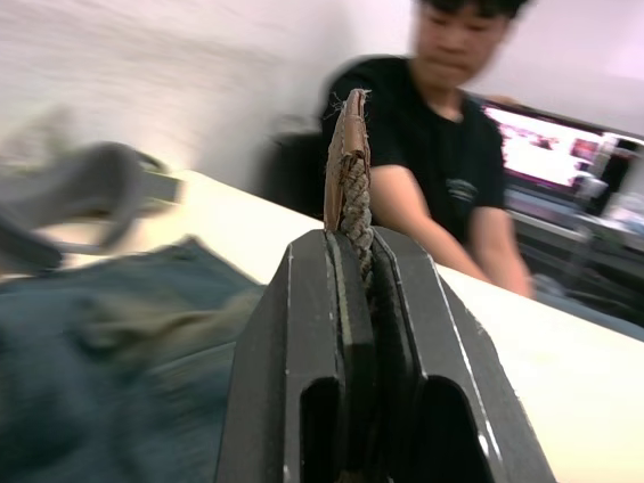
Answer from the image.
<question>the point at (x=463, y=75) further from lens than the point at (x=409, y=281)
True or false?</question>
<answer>true</answer>
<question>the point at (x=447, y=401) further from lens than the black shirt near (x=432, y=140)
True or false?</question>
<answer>false</answer>
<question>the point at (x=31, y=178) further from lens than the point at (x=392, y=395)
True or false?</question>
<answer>true</answer>
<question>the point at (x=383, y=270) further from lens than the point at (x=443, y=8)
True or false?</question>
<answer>false</answer>
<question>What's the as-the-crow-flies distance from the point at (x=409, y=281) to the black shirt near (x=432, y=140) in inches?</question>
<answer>34.4 inches</answer>
